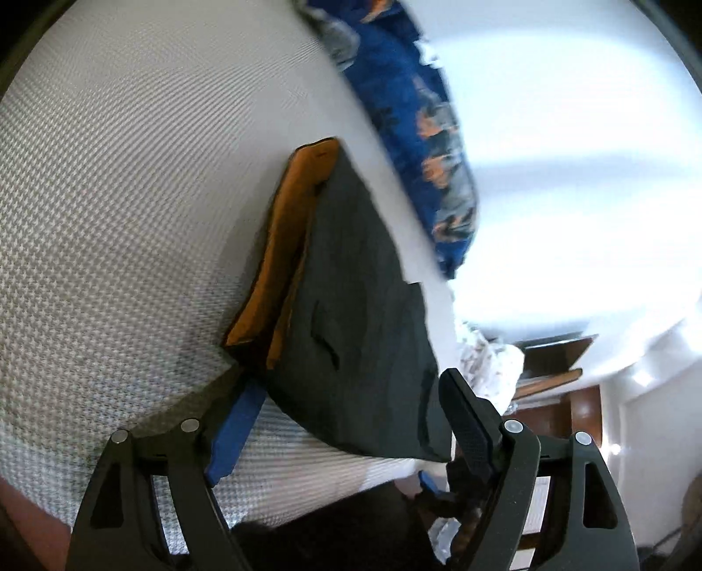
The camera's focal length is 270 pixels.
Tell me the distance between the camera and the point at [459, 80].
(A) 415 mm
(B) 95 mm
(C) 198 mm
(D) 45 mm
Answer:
(A)
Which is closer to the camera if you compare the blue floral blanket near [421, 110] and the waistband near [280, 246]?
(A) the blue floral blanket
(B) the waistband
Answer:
(B)
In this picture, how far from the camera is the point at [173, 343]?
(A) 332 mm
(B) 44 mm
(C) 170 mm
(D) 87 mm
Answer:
(D)
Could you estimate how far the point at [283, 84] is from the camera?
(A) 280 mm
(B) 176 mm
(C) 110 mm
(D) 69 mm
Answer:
(B)
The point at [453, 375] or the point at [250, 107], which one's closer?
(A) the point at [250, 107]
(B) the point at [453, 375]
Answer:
(B)
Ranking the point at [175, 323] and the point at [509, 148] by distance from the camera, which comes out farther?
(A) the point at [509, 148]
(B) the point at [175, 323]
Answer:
(A)
